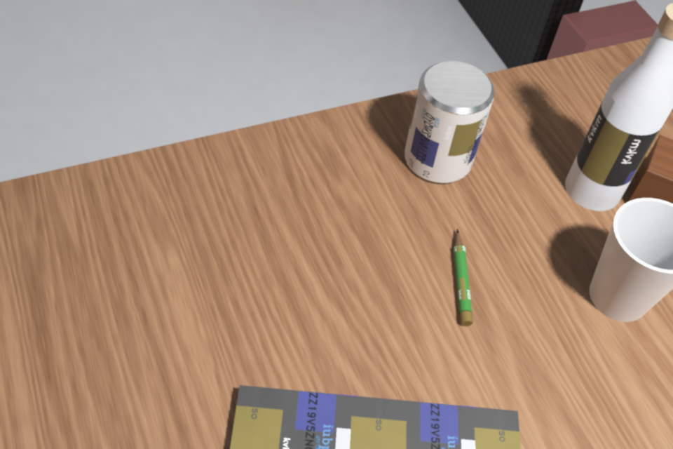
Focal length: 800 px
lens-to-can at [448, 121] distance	76.7 cm
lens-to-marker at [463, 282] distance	75.6 cm
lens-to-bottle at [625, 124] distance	74.1 cm
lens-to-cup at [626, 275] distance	69.7 cm
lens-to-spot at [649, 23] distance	198.1 cm
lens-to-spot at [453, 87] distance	77.4 cm
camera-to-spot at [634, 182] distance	86.6 cm
